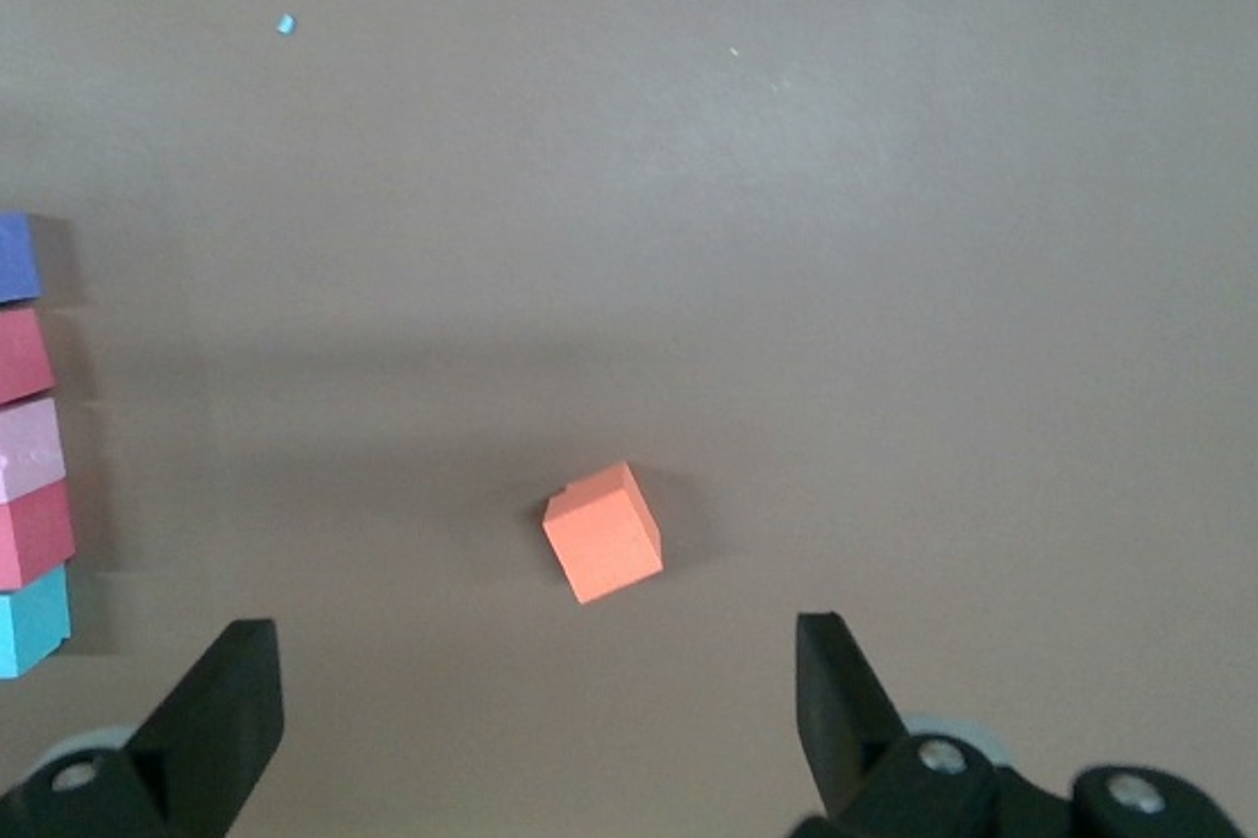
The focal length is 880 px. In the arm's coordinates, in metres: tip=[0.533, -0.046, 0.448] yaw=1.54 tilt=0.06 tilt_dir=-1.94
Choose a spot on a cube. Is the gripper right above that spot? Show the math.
Cube: at (600, 528)
Spot straight below the gripper: (615, 329)
Error right in the picture ~ -0.009 m
Error up in the picture ~ -0.121 m
Picture right, in the arm's axes = (cos(yaw), sin(yaw)) = (cos(1.54), sin(1.54)) = (0.031, 1.000)
Picture up, in the arm's axes = (-sin(yaw), cos(yaw)) = (-1.000, 0.031)
Move = error right * picture right + error up * picture up = -0.009 * (0.031, 1.000) + (-0.121) * (-1.000, 0.031) = (0.121, -0.013) m
New position = tip + move = (0.533, -0.046) + (0.121, -0.013) = (0.654, -0.059) m
Distance to move = sqrt(0.121**2 + (-0.013)**2) = 0.122 m
Lined up (within 0.02 m)? 0.122 >= 0.02, so no
